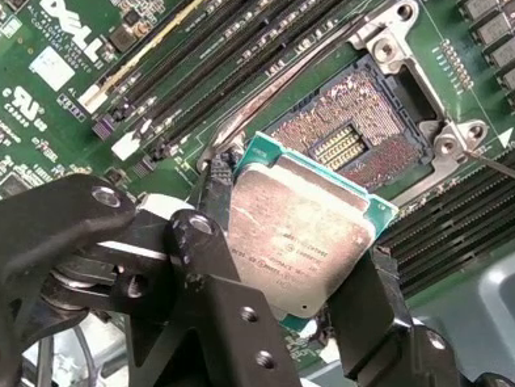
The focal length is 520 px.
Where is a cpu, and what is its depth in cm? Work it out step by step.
Pixel: (299, 236)
Endpoints: (231, 201), (350, 270)
Size in pixels = √((350 - 231)² + (270 - 201)²) = 138 px
Actual size ≈ 3.9 cm
Distance from the camera = focal length · actual size / size in pixels = 520 · 3.9 / 138 = 14.7 cm
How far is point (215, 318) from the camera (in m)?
0.09
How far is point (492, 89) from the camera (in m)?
0.20
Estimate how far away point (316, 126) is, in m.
0.20
